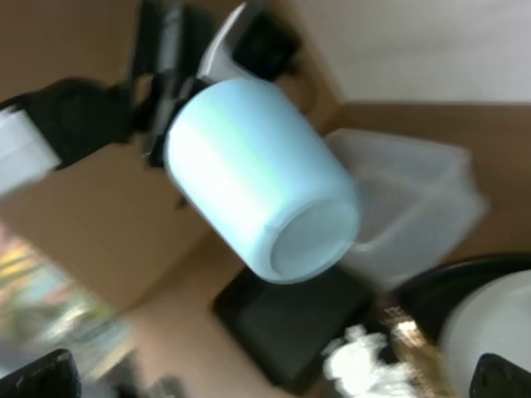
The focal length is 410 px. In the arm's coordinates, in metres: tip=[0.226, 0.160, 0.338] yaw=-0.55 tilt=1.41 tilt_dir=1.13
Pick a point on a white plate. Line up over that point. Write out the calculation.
White plate: pixel (501, 323)
Going straight down, the gripper lands: below the picture
Gap right in the picture ~ 0.068 m
Gap up in the picture ~ 0.230 m
Picture right, in the arm's axes = (cos(yaw), sin(yaw)) = (cos(-0.55), sin(-0.55)) = (0.853, -0.523)
Picture up, in the arm's axes = (-sin(yaw), cos(yaw)) = (0.523, 0.853)
Move = gap right * picture right + gap up * picture up = 0.068 * (0.853, -0.523) + 0.230 * (0.523, 0.853) = (0.178, 0.161) m
Goal = tip + move = (0.226, 0.160) + (0.178, 0.161) = (0.404, 0.321) m
Distance to move = sqrt(0.178**2 + 0.161**2) = 0.240 m
Lined up before the move (within 0.02 m)? 0.240 >= 0.02, so no
